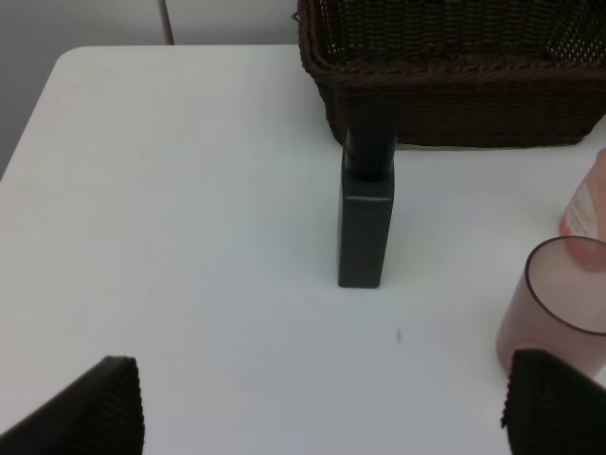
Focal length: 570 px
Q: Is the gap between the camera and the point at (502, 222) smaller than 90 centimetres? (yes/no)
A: Yes
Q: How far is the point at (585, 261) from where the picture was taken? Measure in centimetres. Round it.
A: 35 centimetres
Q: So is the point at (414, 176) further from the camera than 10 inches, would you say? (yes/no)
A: Yes
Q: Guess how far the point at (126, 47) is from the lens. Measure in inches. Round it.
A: 26 inches
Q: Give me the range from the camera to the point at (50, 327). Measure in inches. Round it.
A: 17 inches
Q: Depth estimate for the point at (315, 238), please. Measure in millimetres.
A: 481 millimetres
